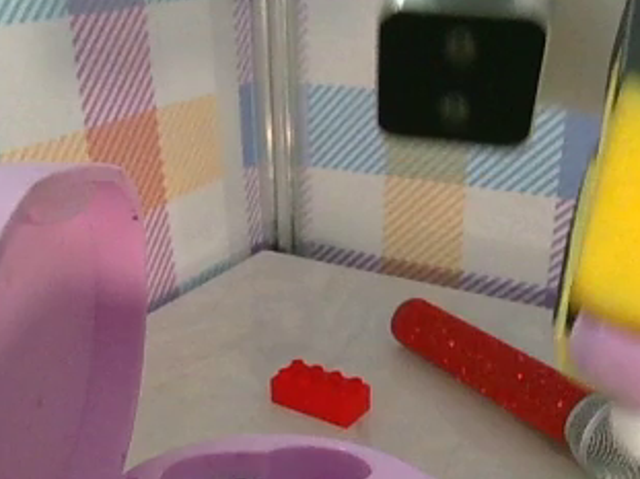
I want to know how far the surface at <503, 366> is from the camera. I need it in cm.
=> I'd say 54.6 cm.
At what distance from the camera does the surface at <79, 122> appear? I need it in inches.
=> About 25.7 in.
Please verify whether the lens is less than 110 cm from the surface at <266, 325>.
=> Yes.
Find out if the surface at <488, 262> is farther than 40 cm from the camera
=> Yes.
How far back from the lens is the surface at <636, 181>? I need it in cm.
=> 13.2 cm or so.
